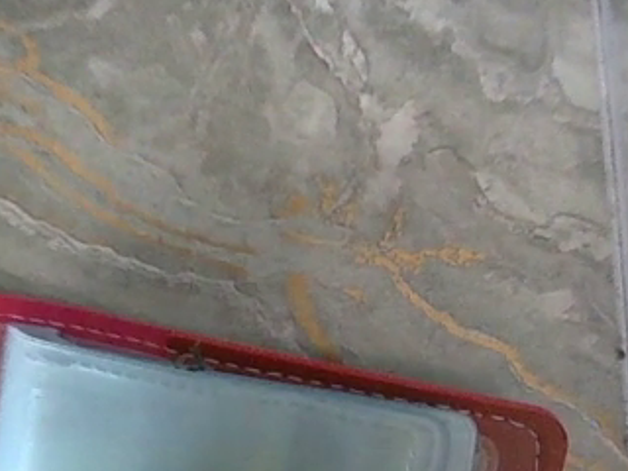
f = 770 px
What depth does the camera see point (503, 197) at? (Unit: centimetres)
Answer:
Its depth is about 12.2 centimetres.
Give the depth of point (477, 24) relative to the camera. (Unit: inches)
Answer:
Maybe 4.8 inches.
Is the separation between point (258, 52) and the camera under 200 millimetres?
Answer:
yep
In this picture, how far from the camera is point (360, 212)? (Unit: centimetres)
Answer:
I'd estimate 11.9 centimetres.
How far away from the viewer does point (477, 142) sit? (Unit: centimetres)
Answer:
Around 12.1 centimetres.
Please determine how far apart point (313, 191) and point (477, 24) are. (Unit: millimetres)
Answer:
Roughly 36 millimetres in a straight line.
